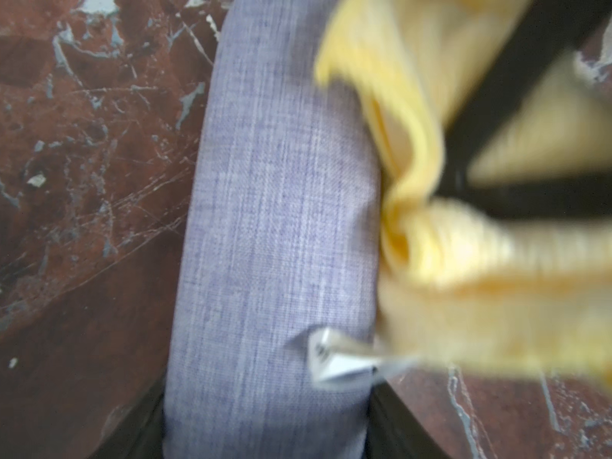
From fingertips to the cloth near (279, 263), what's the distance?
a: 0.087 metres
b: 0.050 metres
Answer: b
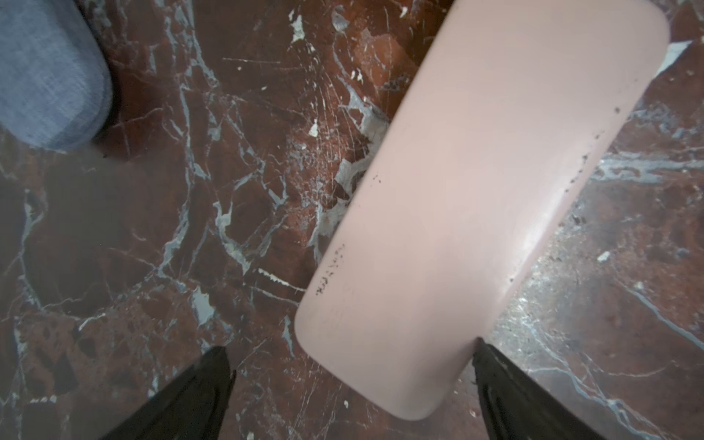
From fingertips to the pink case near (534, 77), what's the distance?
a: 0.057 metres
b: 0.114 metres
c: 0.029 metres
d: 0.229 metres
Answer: b
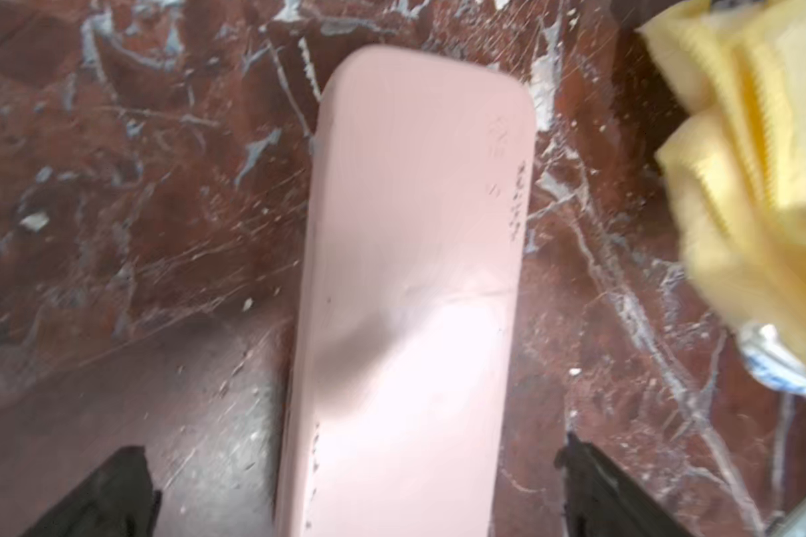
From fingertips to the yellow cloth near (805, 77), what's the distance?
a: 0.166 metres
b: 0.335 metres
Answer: a
